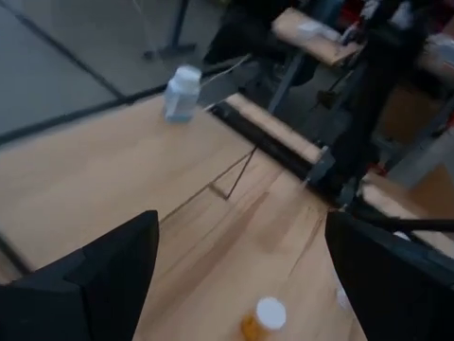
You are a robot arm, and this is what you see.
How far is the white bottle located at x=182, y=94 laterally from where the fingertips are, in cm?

left 7.1 centimetres

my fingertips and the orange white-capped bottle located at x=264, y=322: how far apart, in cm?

approximately 36.4 centimetres

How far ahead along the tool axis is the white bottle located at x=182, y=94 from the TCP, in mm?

approximately 412 millimetres

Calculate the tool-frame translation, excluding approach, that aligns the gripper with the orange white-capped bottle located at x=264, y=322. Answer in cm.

right 5.2 centimetres, down 28.0 centimetres

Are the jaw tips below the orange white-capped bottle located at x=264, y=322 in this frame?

no

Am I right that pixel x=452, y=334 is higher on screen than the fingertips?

no

